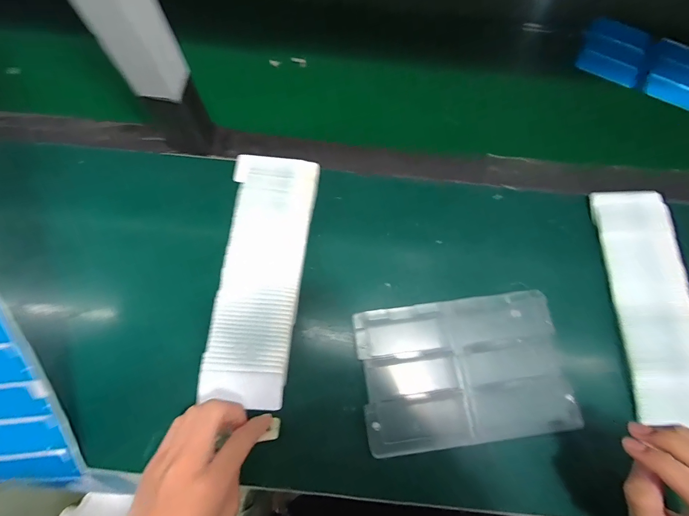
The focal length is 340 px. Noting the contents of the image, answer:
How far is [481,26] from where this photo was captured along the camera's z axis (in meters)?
1.078

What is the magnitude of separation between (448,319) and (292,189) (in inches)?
8.88

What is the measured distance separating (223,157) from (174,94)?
10.4 centimetres

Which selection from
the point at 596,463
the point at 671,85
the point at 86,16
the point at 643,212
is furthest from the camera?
the point at 671,85

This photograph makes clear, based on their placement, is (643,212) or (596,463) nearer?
(596,463)

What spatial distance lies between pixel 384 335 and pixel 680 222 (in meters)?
0.372

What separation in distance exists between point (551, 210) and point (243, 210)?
368mm

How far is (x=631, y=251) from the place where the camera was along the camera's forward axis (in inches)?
15.42

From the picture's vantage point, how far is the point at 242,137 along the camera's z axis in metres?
0.436

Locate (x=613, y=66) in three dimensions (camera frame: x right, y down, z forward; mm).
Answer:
(388, -276, 494)

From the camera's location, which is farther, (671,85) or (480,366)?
(671,85)

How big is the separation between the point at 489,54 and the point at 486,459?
3.887 feet

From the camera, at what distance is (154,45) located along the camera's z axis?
29.6 cm

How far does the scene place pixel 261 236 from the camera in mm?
386

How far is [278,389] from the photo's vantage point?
13.47 inches

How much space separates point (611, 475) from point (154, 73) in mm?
549

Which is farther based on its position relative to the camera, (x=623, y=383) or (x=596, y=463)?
(x=623, y=383)

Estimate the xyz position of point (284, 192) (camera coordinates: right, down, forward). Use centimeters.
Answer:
(-6.9, -7.6, 39.2)

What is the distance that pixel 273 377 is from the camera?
13.57 inches

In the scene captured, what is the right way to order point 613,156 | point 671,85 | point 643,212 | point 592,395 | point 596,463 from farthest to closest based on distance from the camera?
1. point 613,156
2. point 671,85
3. point 643,212
4. point 592,395
5. point 596,463

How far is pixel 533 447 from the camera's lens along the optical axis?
338 millimetres

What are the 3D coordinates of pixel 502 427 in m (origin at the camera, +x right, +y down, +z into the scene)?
(0.154, 0.165, 0.334)

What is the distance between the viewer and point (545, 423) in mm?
332
